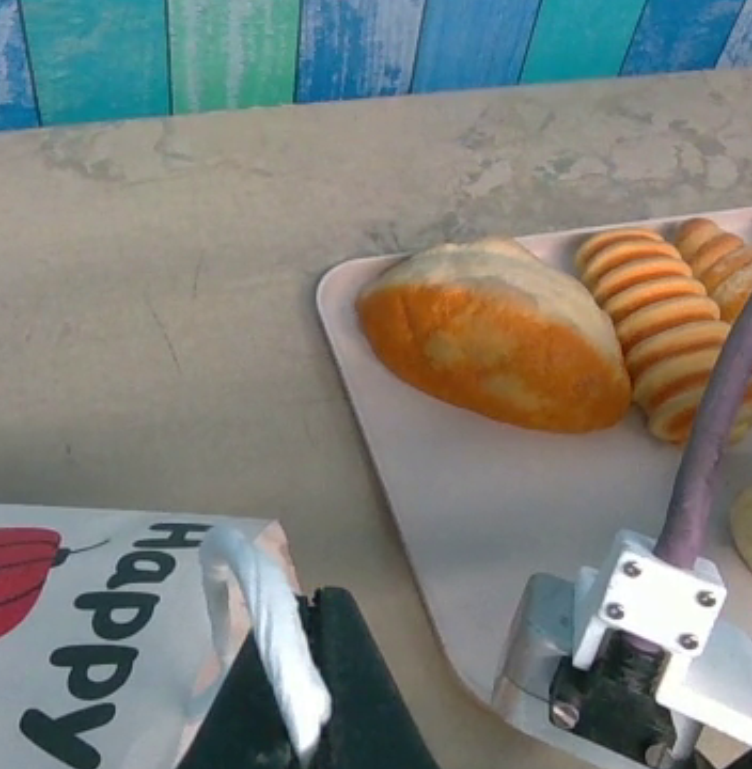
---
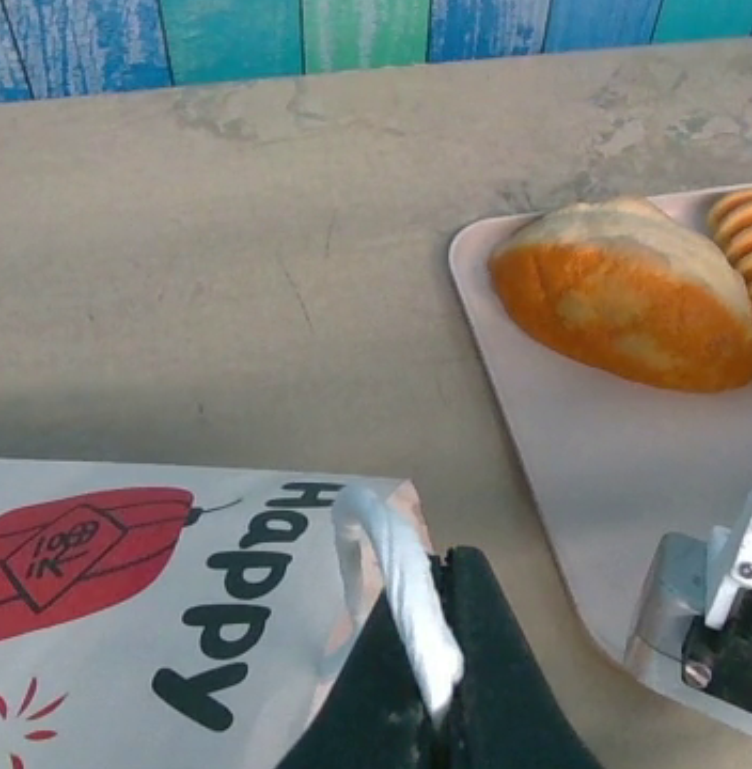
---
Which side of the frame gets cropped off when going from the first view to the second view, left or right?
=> Right.
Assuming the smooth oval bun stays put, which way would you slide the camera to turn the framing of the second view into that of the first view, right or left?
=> Right.
